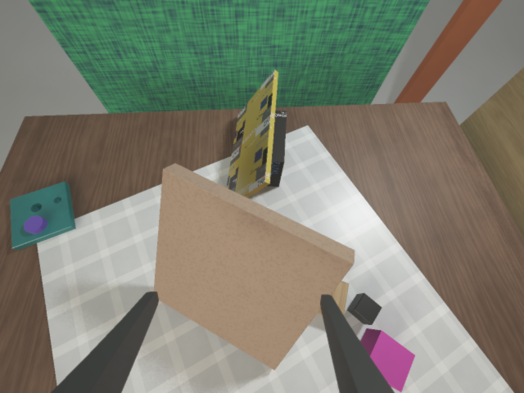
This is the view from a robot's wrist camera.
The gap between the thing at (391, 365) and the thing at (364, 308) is 0.5cm.
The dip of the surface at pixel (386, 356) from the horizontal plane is 0 deg.
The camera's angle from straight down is 26 deg.
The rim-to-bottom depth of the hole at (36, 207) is 0.7cm.
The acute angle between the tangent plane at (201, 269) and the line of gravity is 33 deg.
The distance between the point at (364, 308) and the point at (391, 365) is 5.5cm.
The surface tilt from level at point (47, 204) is 0 deg.
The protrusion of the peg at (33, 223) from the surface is 0.8cm.
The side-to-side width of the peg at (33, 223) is 2.2cm.
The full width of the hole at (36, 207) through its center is 1.3cm.
